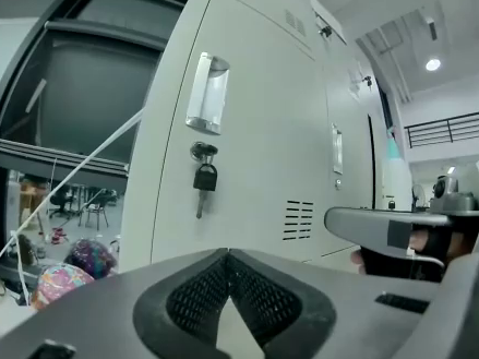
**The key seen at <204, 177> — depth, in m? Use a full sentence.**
The distance between the lens and the key seen at <204, 177> is 0.162 m.

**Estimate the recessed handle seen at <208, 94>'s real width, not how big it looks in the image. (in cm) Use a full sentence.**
The recessed handle seen at <208, 94> has a width of 4.1 cm.

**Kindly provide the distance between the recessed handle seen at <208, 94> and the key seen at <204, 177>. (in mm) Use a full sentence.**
Going straight from the recessed handle seen at <208, 94> to the key seen at <204, 177> covers 100 mm.

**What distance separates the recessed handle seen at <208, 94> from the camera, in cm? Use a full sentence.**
The camera is separated from the recessed handle seen at <208, 94> by 18.6 cm.

